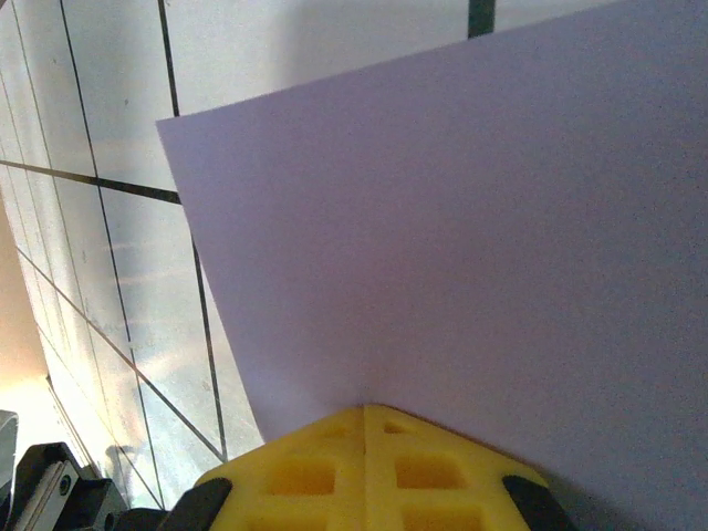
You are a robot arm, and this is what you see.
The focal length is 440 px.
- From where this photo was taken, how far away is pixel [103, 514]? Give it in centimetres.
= 14
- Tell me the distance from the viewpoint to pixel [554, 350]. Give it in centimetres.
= 6
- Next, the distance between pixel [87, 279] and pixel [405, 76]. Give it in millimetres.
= 269
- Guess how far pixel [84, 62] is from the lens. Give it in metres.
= 0.18
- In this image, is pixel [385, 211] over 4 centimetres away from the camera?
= Yes
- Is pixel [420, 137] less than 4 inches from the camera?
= Yes
